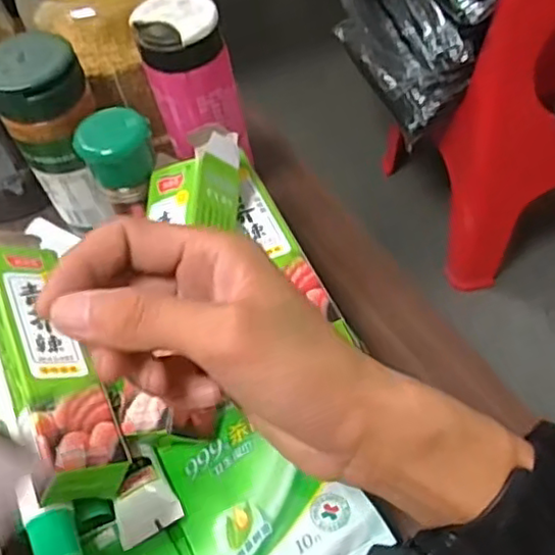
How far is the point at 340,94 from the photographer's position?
1229mm

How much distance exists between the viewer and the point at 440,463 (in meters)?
0.24

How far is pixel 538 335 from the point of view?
104.8 cm

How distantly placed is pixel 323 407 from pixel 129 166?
0.693 feet

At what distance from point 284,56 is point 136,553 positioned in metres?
1.04

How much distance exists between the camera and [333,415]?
0.24m

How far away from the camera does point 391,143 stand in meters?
1.25

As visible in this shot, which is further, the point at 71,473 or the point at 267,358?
the point at 71,473

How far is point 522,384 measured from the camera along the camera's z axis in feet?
3.41

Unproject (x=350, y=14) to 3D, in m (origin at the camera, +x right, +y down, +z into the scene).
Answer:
(0.118, -0.408, 1.062)

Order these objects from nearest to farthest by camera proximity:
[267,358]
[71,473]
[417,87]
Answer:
[267,358] → [71,473] → [417,87]

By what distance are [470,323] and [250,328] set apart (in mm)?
928

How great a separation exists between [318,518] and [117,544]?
4.16 inches

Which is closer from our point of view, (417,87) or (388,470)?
(388,470)

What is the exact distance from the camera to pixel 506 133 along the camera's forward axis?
900 mm

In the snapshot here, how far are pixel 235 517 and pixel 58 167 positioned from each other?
9.65 inches

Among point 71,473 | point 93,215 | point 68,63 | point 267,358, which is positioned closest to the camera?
point 267,358

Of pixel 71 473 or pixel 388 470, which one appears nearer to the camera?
pixel 388 470

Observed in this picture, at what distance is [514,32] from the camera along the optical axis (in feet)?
2.64

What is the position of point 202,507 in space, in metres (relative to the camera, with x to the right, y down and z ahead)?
(-0.037, 0.117, 0.327)

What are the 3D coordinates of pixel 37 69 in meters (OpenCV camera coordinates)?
(-0.130, -0.112, 0.387)

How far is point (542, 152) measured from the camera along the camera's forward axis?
918 mm

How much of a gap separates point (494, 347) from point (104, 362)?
3.075 ft
